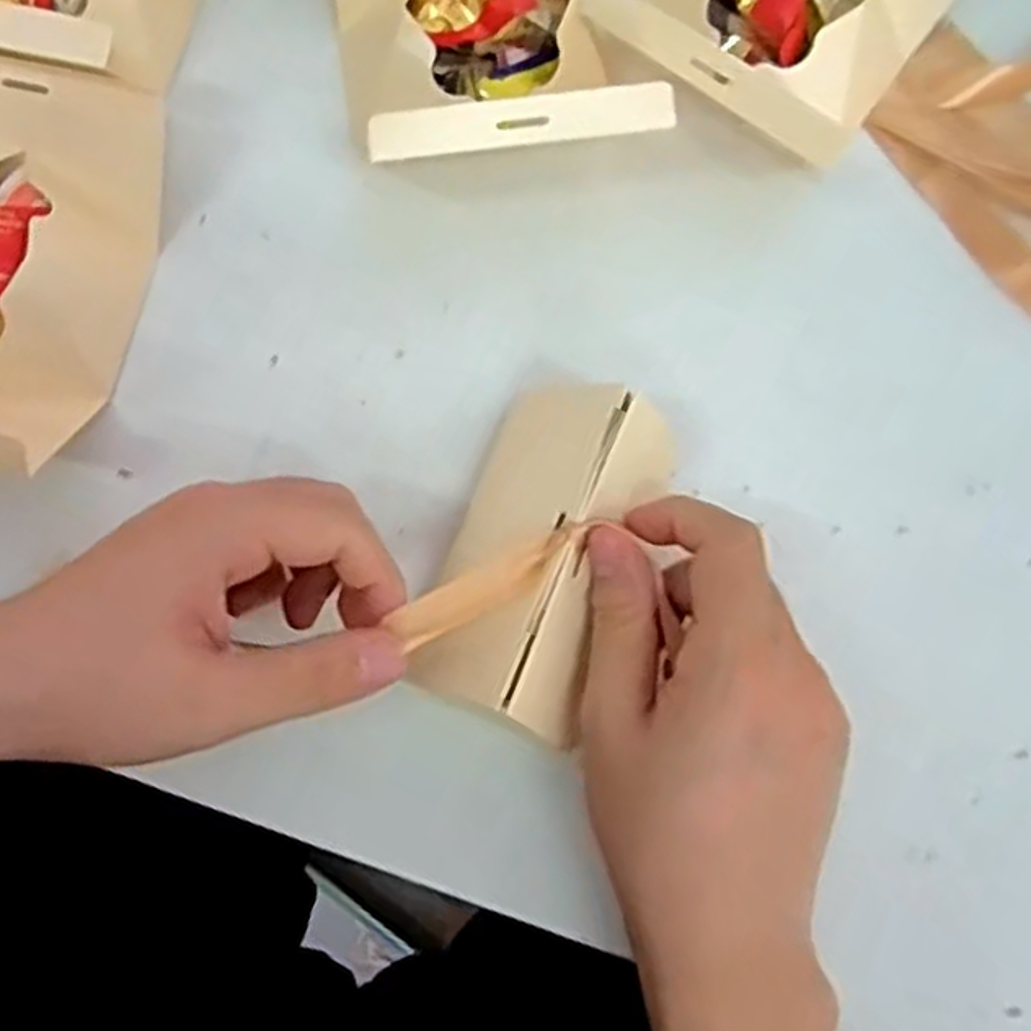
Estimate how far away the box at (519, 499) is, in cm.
37.6
